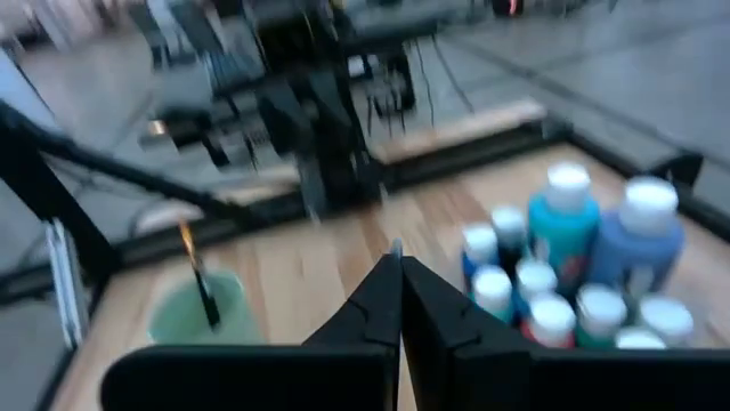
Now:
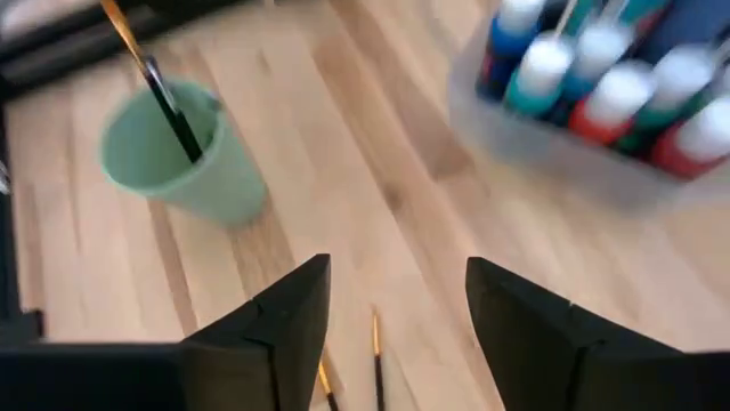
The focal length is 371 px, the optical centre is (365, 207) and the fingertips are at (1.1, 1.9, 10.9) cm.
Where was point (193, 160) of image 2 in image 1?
[212, 325]
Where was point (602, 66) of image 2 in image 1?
[533, 293]
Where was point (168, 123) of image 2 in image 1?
[201, 302]
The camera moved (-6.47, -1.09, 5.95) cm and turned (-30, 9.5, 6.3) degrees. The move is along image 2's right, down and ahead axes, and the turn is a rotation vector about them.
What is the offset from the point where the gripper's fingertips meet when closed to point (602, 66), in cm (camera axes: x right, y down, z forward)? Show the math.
In image 1: (533, 293)
Lens distortion: small
With the camera's turn undone = (533, 293) rotated by (30, -9.5, -6.3) degrees = (464, 79)
Parallax in x = 464 - 602 = -138 px
Pixels from centre = 464 - 365 = 99 px
Depth = (focal length * move right - pixels from centre * move ahead) / parallax = (371 * (-6.47) - 99 * 5.95) / (-138) = (-2400.37 - 589.05) / (-138) = -2989.42 / (-138) = 21.7 cm
Right of the camera = (x - centre x) * depth / focal length = (602 - 365) * 21.7 / 371 = 13.9 cm
Down from the camera = (y - centre y) * depth / focal length = (66 - 207) * 21.7 / 371 = -8.2 cm
Offset = (right, down, depth) - fingertips = (13.9, -8.2, 21.7) - (1.1, 1.9, 10.9) = (12.8, -10.1, 10.8) cm
Between the fingers? no
